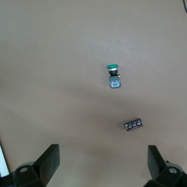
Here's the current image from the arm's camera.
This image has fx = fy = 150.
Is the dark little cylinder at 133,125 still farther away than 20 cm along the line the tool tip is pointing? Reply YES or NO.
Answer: YES
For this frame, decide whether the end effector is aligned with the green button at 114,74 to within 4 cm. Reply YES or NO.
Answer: NO
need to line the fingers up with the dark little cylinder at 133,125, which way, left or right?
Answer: To reach the dark little cylinder at 133,125, the hand has to go right.
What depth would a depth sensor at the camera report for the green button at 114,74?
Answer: From the lens, the green button at 114,74 is about 52 cm away.
